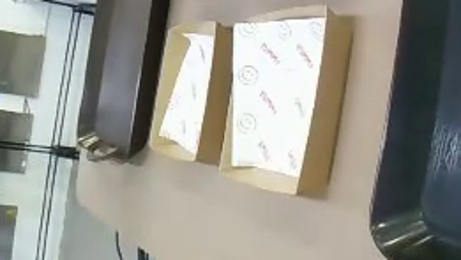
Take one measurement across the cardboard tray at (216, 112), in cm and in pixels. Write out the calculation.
Real span ≈ 15.4 cm
Edges: (184, 160), (202, 24)
Apparent span = √((202 − 184)² + (160 − 24)²) = 137 px
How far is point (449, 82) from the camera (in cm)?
36.4
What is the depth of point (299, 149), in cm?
51.4
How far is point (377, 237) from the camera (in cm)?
38.2
